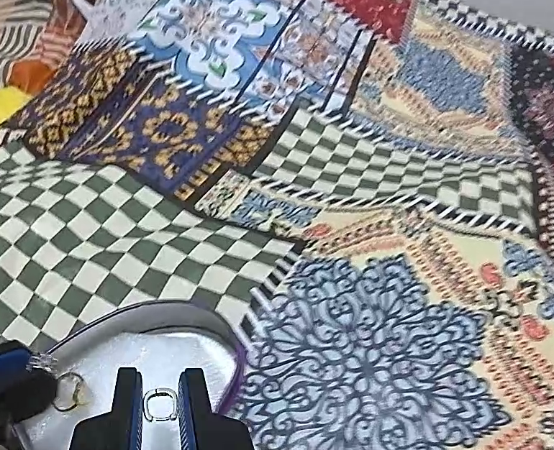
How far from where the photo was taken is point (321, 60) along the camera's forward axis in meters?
0.396

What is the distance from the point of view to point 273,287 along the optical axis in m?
0.215

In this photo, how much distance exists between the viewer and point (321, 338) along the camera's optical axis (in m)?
0.199

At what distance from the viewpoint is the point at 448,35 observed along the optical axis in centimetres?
52.0

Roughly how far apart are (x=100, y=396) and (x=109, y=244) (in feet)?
0.320

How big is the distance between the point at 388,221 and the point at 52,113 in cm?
28.1

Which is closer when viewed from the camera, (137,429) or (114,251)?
(137,429)

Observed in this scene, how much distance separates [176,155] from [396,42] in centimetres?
31.3

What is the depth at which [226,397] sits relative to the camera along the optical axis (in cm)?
15.9

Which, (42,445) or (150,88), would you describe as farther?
(150,88)

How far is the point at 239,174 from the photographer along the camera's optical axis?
31.2 cm

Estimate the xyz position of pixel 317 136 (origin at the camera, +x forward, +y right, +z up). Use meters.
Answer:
(0.361, 0.035, 0.072)

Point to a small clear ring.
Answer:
(162,404)

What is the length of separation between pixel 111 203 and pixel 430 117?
309 millimetres

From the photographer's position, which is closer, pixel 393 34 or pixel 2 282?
pixel 2 282

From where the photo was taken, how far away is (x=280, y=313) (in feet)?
0.675

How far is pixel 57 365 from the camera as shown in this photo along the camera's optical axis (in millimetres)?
161

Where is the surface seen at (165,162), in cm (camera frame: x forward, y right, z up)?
(29.1, -7.4, 4.3)
